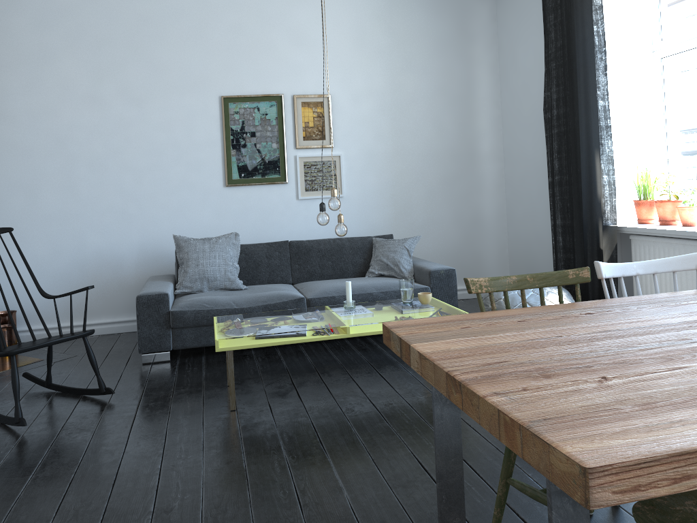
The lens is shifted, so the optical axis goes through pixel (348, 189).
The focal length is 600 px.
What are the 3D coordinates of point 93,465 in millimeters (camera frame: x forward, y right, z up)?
(2576, -1096, -1183)

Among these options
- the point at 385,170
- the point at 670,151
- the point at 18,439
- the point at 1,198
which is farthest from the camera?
the point at 385,170

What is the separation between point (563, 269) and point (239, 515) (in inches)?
137

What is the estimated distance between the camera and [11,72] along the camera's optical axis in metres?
4.99

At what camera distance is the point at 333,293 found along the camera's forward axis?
4.45m

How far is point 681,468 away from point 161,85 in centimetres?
505

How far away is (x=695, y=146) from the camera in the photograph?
4270 millimetres

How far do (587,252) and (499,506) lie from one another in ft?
9.68

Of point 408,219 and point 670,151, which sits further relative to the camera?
point 408,219

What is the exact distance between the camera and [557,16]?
187 inches

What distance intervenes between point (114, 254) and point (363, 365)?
2.56 metres

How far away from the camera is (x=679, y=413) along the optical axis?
103 centimetres

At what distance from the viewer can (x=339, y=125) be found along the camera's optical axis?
5.64m

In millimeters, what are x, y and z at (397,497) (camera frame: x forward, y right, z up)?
(2197, 178, -1126)

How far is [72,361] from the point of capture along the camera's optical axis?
431 cm

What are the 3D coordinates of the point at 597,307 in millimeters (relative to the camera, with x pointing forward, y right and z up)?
(1901, 791, -372)

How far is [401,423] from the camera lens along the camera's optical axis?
2867 mm

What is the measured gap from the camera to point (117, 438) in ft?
9.39

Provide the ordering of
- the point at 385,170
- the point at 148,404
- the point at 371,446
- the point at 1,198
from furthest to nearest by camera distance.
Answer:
the point at 385,170
the point at 1,198
the point at 148,404
the point at 371,446

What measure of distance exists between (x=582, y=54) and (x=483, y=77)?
1.56 metres

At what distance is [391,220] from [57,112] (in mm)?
3101

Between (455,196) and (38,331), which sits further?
(455,196)

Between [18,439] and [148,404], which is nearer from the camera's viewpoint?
[18,439]
